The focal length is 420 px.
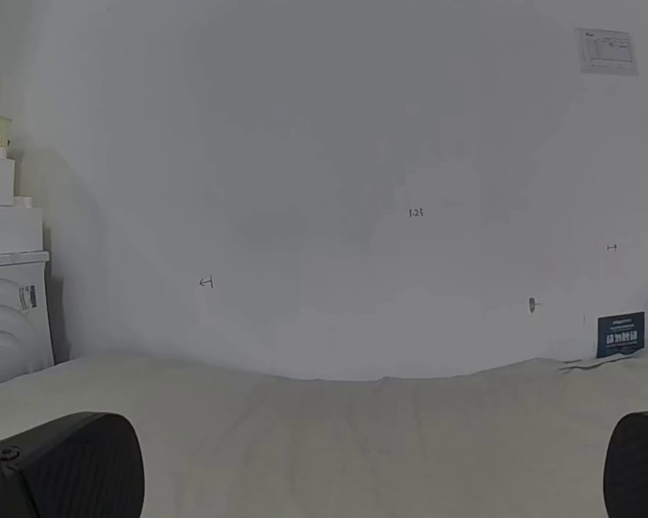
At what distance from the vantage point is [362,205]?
1174mm

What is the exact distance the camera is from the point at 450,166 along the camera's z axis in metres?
1.12

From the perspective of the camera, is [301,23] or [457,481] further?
[301,23]

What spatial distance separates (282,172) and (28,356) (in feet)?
3.40

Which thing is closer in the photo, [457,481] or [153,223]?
[457,481]

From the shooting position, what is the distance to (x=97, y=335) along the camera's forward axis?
136.6cm

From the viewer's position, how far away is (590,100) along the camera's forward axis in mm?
1031

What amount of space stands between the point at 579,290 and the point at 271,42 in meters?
1.22

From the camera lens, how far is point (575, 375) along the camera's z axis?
0.93m

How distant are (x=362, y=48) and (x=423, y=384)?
3.219ft

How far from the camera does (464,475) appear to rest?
0.59 m

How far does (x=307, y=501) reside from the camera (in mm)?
562

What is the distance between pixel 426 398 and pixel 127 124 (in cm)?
126.8

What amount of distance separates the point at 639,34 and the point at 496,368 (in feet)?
3.96

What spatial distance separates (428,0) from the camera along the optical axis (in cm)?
109.3

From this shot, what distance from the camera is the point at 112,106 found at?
4.292 ft

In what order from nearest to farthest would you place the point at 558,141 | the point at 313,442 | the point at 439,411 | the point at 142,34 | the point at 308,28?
the point at 313,442, the point at 439,411, the point at 558,141, the point at 308,28, the point at 142,34

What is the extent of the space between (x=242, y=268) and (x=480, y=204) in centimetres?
72.5

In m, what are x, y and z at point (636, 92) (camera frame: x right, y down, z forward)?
(0.994, -0.513, 0.997)

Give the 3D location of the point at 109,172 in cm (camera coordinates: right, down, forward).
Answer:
(-75.6, -28.3, 132.1)

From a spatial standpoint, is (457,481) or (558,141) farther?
(558,141)

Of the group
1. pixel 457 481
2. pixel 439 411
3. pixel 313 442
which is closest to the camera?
pixel 457 481

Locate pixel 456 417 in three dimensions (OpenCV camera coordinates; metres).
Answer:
(0.271, 0.343, 0.821)
